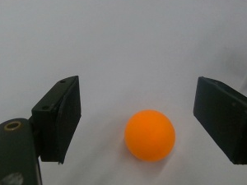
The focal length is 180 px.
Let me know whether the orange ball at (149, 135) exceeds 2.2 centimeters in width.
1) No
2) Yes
2) Yes
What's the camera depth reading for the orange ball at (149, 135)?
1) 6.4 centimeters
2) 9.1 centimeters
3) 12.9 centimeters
3) 12.9 centimeters
